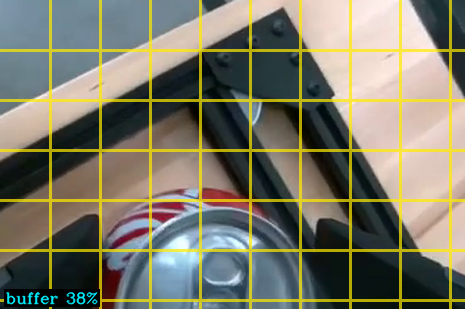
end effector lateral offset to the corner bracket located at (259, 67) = right 3 centimetres
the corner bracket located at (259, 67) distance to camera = 23 centimetres
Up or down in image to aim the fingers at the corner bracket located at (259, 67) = up
